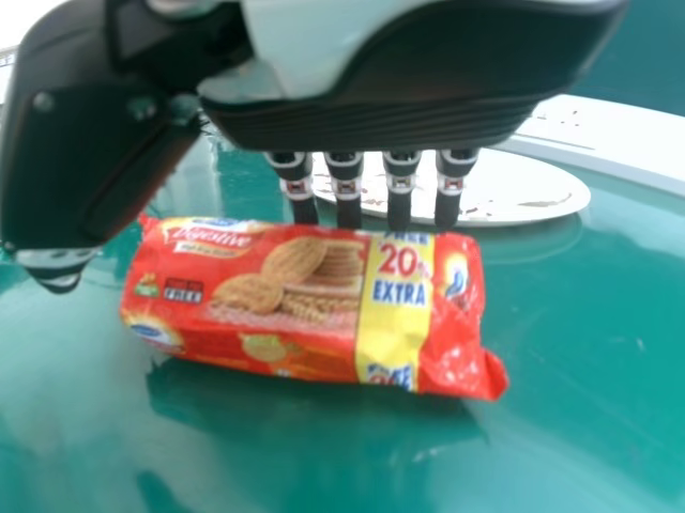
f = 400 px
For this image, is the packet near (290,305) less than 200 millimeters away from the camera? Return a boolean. true
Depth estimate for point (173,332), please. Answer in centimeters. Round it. 13 centimeters
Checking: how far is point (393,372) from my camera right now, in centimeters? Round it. 12 centimeters
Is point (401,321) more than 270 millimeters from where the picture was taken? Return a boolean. false
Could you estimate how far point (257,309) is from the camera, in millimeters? 121 millimeters
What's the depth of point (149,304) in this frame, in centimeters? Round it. 13 centimeters
